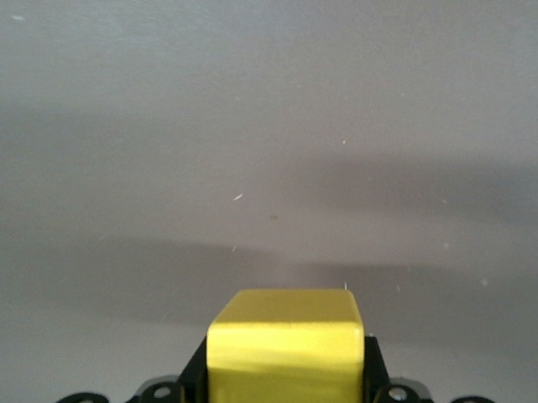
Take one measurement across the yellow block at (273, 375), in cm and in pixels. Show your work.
Real span: about 5.0 cm
Endpoints: (209, 375), (361, 375)
Span in the image = 361 - 209 = 152 px
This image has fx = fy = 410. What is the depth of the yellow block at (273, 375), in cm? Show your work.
Depth = focal length * real span / span in the image = 410 * 5.0 / 152 = 13.5 cm
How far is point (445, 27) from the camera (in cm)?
20.4
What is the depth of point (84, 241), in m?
0.237
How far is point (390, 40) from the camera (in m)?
0.206
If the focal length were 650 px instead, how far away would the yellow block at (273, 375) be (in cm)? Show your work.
Depth = focal length * real span / span in the image = 650 * 5.0 / 152 = 21.4 cm
